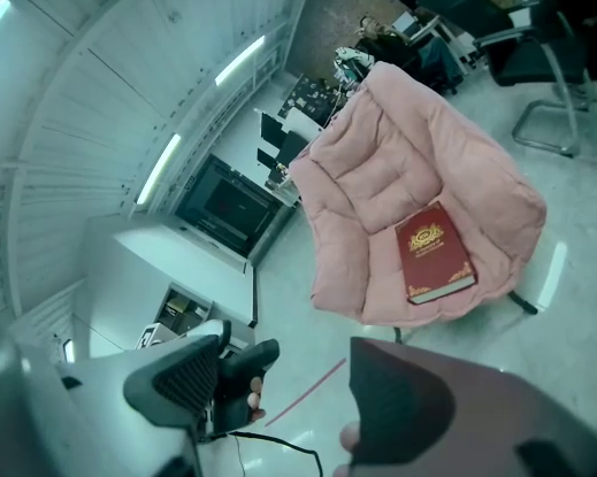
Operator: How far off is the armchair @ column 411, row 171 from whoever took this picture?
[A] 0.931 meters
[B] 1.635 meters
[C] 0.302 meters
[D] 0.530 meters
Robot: D
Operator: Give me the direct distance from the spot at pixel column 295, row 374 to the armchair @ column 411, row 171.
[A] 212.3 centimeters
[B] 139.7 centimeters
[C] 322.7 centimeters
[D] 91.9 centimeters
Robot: B
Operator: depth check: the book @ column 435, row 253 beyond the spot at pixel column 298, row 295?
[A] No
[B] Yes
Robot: A
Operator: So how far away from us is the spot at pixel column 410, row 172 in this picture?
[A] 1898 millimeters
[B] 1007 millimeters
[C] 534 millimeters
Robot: C
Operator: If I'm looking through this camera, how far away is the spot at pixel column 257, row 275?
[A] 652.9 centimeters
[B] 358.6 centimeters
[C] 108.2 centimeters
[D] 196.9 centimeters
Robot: B
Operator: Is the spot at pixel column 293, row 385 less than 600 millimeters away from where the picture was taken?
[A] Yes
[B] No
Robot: B
